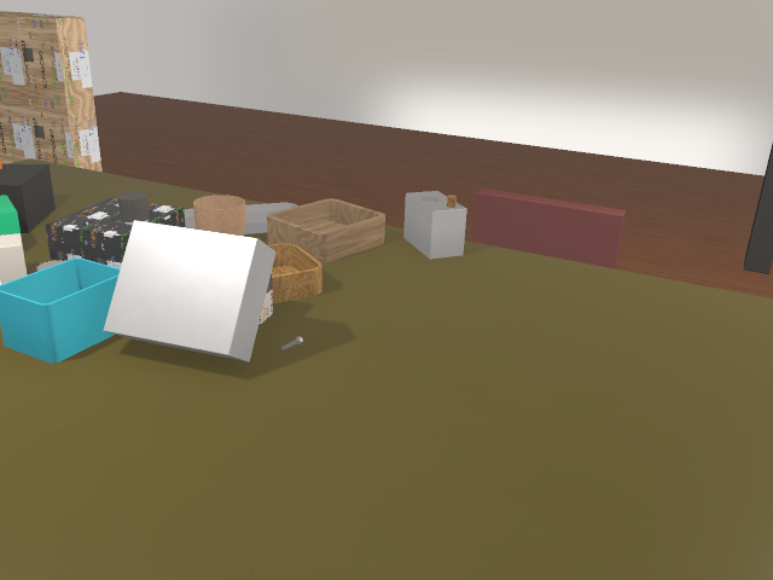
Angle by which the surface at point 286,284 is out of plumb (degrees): 0
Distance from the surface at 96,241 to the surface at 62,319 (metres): 0.221
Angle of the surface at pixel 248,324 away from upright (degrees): 0
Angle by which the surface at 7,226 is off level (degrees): 90
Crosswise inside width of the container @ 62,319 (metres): 0.065
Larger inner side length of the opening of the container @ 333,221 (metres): 0.106
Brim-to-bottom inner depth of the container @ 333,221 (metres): 0.030
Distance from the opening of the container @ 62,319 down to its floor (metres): 0.053
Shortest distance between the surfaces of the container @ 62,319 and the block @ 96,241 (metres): 0.103
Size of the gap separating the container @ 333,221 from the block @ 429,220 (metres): 0.031
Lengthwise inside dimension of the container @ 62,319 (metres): 0.090
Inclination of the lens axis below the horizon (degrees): 23
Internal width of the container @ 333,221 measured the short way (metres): 0.092
